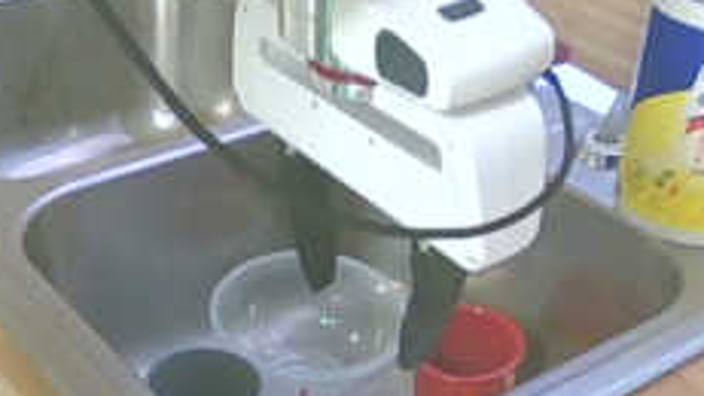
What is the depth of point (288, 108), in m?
0.612
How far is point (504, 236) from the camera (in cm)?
52.0
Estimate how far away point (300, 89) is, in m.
0.596
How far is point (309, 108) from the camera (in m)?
0.594
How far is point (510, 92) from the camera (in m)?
0.504
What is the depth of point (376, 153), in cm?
55.9
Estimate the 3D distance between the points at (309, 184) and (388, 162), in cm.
9.0
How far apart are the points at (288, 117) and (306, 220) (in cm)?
6.5
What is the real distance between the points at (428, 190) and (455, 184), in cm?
2.1
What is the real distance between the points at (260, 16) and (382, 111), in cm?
9.6
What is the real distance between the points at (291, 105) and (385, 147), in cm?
7.7
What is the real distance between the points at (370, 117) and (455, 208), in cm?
6.7
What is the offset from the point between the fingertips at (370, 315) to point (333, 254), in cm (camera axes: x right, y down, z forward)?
-1.9, -3.4, 1.9
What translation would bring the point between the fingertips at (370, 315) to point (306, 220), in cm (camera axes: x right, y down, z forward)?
-3.5, -5.2, -0.2
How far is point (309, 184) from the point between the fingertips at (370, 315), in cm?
8.1
